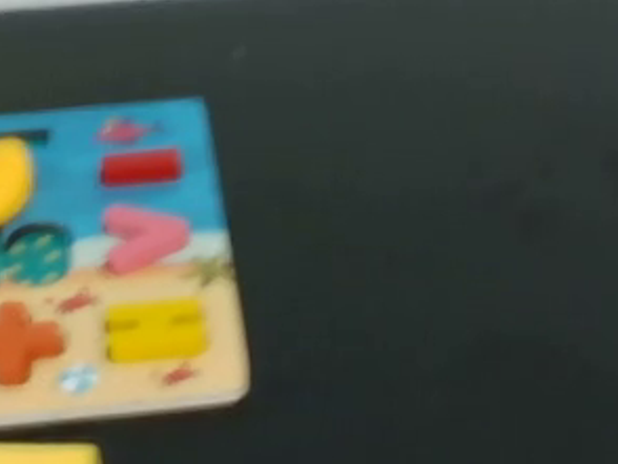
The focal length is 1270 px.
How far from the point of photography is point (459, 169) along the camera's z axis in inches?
17.72

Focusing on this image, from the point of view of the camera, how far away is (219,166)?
1.484 feet

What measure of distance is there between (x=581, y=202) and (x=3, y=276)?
0.632ft

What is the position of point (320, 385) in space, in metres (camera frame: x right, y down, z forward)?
(0.003, 0.045, 0.373)

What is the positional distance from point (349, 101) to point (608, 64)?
99 mm

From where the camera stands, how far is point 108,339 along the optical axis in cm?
38.1

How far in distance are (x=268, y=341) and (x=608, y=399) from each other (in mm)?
99

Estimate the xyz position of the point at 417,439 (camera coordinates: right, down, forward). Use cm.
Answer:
(3.0, 5.8, 35.8)

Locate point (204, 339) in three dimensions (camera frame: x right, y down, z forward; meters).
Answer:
(-0.031, 0.033, 0.383)

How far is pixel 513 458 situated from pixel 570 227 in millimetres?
102

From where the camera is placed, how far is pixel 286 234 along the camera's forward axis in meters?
0.425

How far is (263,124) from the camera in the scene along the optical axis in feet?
1.549

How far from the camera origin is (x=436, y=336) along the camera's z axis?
38.9 centimetres

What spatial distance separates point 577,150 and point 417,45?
8.6 cm

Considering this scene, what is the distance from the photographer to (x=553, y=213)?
17.01 inches

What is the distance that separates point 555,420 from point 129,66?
0.231 meters

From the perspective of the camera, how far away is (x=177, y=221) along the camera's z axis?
42.3cm

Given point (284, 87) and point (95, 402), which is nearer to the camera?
point (95, 402)

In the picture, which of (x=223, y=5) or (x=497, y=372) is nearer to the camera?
(x=497, y=372)

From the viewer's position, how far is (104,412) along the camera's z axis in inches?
14.28

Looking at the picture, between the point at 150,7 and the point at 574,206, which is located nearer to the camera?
the point at 574,206
